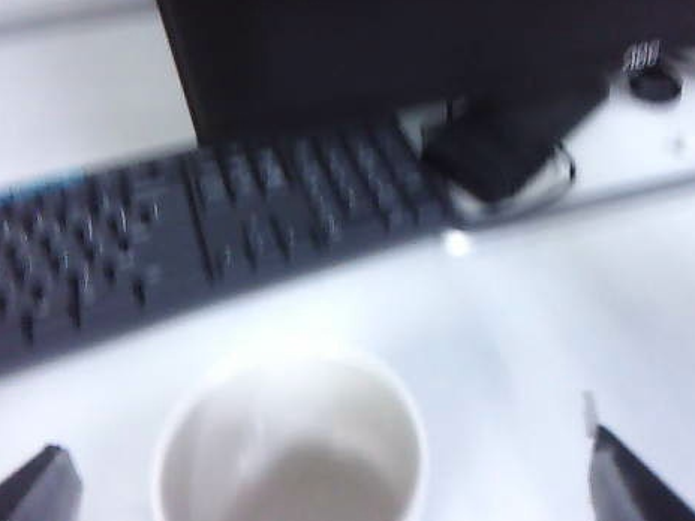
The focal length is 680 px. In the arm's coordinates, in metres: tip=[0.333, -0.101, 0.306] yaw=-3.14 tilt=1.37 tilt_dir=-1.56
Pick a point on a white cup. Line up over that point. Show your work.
White cup: pixel (289, 461)
Where the gripper would land: below the image
Gap right in the image ≈ -0.037 m
Gap up in the image ≈ 0.091 m
Image right, in the arm's axes = (cos(yaw), sin(yaw)) = (cos(-3.14), sin(-3.14)) = (-1.000, -0.002)
Image up, in the arm's axes = (-sin(yaw), cos(yaw)) = (0.002, -1.000)
Move = gap right × image right + gap up × image up = -0.037 × (-1.000, -0.002) + 0.091 × (0.002, -1.000) = (0.037, -0.091) m
Goal = tip + move = (0.333, -0.101) + (0.037, -0.091) = (0.370, -0.192) m
Length of the move = √(0.037² + (-0.091)²) = 0.098 m
Already lined up (within 0.02 m)? 0.098 ≥ 0.02, so no
